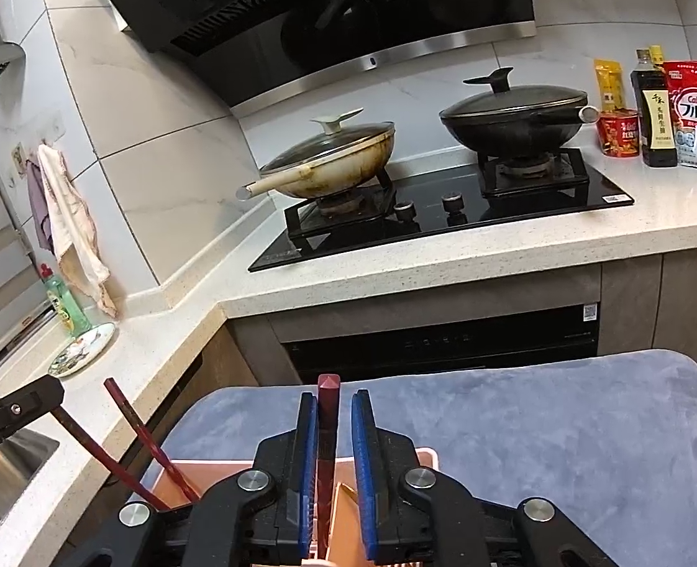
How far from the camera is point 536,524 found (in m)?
0.059

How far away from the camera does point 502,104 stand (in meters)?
0.587

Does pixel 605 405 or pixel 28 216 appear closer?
pixel 605 405

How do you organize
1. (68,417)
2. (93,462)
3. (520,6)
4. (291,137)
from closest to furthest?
(68,417)
(93,462)
(520,6)
(291,137)

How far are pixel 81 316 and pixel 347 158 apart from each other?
30.40 inches

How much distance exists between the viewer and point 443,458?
1.086 feet

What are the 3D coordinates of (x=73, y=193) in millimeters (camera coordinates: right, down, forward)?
(-583, -206, 656)

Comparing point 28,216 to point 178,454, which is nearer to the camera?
point 178,454

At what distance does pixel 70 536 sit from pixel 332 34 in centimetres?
111.0

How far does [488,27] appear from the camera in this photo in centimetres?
75.2

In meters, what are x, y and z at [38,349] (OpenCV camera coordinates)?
(-0.824, 0.159, 0.771)

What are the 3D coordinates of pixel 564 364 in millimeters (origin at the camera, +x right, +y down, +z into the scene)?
(245, 86, 379)

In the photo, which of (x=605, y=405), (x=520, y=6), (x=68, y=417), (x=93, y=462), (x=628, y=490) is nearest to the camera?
(x=68, y=417)

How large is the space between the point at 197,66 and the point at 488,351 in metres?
0.986

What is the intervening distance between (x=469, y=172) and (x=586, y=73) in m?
0.473

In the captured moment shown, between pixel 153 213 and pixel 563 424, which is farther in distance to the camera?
pixel 153 213

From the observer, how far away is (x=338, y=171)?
0.732 meters

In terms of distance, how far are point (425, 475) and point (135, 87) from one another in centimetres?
95.1

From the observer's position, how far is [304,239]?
2.684ft

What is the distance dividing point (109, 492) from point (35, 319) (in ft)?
2.293

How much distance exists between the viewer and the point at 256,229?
3.544 feet

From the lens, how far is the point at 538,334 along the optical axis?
1.928 ft

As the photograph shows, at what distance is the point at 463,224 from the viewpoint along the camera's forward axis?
2.073 ft
